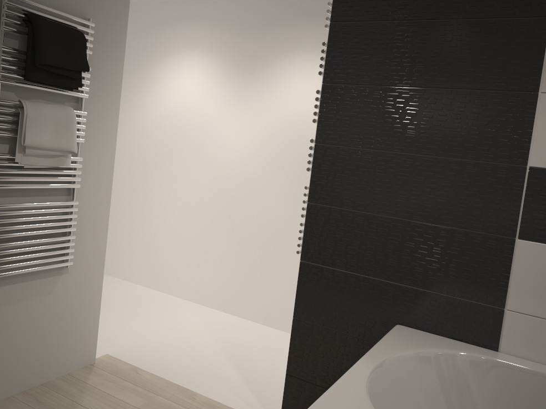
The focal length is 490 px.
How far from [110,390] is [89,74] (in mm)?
1650

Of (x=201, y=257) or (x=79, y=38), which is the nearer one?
(x=79, y=38)

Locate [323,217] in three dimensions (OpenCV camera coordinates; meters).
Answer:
(0.23, 0.06, 2.29)

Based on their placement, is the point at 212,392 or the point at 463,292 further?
the point at 212,392

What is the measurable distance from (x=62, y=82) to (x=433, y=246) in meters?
1.84

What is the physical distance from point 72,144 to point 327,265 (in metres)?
1.36

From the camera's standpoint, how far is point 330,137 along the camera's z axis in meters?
2.25

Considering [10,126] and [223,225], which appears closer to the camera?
[10,126]

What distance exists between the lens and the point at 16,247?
234 centimetres

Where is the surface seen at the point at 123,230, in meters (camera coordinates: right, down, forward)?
(-1.38, 0.24, 4.56)

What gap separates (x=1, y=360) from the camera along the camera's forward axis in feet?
7.80

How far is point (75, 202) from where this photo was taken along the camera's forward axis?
2542mm

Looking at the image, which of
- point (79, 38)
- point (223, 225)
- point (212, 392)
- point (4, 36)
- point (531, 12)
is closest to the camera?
point (531, 12)

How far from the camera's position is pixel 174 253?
427 centimetres

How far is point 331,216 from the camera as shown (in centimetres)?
227

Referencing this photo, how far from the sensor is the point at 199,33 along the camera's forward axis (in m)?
4.06

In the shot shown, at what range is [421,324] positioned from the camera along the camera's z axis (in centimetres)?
209

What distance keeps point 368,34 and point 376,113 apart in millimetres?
355

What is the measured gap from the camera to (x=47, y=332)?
258 cm

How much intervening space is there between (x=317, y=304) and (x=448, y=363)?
645 mm

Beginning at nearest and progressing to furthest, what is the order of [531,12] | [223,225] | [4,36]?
[531,12], [4,36], [223,225]

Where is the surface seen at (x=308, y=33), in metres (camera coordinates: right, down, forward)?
(0.26, -1.26, 3.58)

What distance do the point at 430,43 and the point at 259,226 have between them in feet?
7.04
